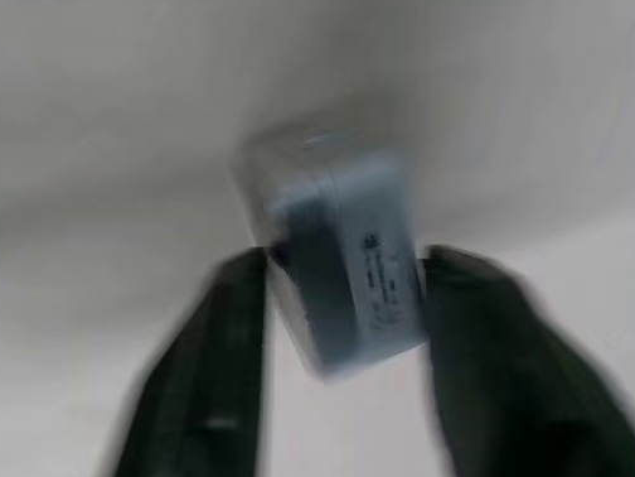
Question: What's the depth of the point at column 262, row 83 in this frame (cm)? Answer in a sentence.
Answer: I'd estimate 10.5 centimeters.

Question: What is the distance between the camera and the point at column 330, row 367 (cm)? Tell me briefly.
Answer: Estimated at 9.3 centimeters.

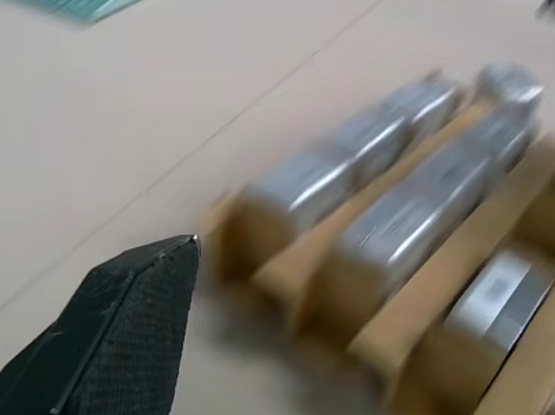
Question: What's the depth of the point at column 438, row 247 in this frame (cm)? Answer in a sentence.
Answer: I'd estimate 21.8 centimeters.

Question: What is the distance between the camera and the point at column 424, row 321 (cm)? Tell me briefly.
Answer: Estimated at 18.7 centimeters.

